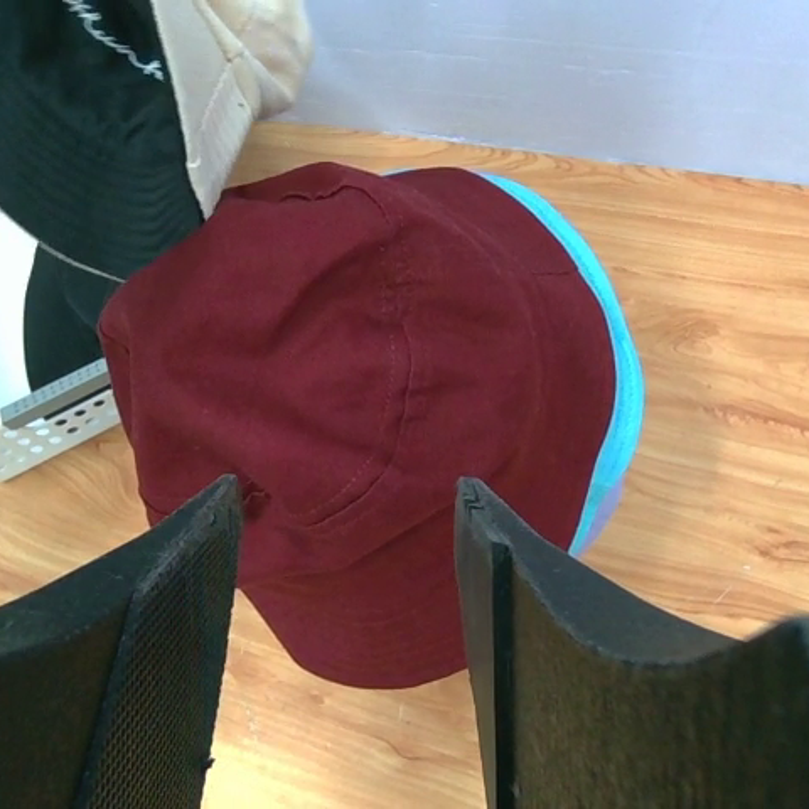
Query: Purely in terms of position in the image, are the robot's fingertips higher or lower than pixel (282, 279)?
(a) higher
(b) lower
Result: b
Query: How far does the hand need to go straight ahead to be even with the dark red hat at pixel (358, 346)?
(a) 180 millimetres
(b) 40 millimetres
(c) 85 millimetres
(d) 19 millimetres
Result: c
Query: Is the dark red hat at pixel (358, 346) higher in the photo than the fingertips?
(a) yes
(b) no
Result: a
